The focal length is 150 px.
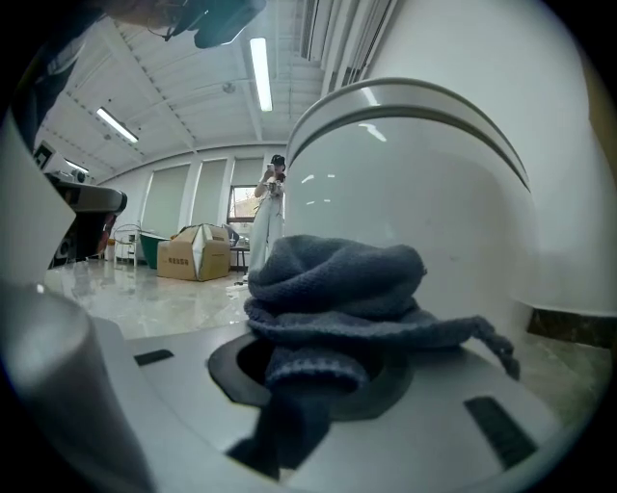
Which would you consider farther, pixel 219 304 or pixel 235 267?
pixel 235 267

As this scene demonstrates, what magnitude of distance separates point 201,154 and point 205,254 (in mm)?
2919

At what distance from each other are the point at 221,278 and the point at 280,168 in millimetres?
1564

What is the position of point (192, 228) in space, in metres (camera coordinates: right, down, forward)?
(-1.352, -0.167, 1.357)

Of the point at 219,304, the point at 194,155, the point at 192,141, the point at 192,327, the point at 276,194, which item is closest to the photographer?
the point at 192,327

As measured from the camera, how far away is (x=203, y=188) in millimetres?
2672

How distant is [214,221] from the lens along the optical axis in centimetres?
264.8

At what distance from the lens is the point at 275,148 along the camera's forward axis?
2.831 metres

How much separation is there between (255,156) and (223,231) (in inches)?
81.44

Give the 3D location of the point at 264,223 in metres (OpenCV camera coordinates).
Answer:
(-0.558, -0.226, 1.611)

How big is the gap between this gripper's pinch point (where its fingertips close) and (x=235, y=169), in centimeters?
367.8

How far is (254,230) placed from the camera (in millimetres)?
1594

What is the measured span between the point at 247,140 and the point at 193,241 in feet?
8.287

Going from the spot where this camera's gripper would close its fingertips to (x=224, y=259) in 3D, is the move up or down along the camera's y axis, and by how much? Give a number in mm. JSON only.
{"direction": "down", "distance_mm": 155}

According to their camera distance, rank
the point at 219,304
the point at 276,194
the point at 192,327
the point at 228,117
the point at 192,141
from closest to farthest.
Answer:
the point at 192,327, the point at 219,304, the point at 276,194, the point at 228,117, the point at 192,141

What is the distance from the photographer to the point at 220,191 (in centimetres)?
271.3

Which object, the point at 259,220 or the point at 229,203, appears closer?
the point at 259,220

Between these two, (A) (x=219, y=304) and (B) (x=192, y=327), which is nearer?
(B) (x=192, y=327)

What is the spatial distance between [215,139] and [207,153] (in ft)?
1.322

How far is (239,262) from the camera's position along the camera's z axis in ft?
8.260

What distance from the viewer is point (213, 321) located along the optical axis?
556 millimetres

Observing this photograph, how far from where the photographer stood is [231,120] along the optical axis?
2.107 meters

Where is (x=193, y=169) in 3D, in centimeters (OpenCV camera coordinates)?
(-274.5, -168.5, 257.8)

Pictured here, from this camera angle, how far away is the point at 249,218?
289.1 cm

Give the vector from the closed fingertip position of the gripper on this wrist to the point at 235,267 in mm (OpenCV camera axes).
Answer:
(-1408, 375, 2355)

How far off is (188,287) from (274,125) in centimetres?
303.2
